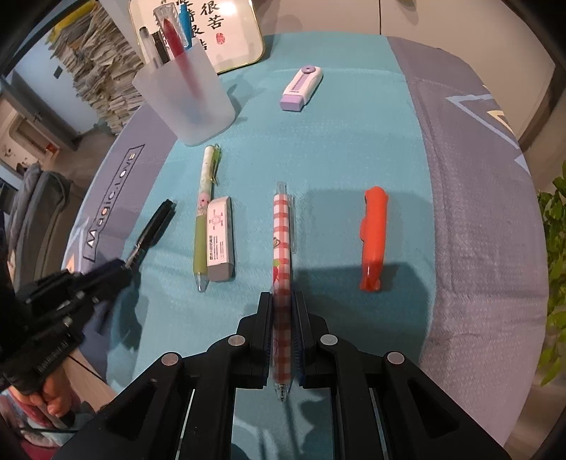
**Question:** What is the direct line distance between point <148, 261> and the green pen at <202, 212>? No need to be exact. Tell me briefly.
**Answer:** The Euclidean distance from point <148, 261> to the green pen at <202, 212> measures 7 cm.

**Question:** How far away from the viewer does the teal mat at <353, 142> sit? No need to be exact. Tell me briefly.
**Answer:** The teal mat at <353, 142> lies at roughly 15 cm from the camera.

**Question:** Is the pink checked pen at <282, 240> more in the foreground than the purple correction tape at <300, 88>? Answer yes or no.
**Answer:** Yes

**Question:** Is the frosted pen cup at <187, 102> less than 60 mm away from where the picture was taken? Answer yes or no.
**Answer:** No

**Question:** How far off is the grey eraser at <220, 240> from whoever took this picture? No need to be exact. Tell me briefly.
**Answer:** The range from the camera to the grey eraser at <220, 240> is 14 cm.

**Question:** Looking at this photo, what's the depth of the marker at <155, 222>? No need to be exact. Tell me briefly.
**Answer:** The marker at <155, 222> has a depth from the camera of 16 cm.

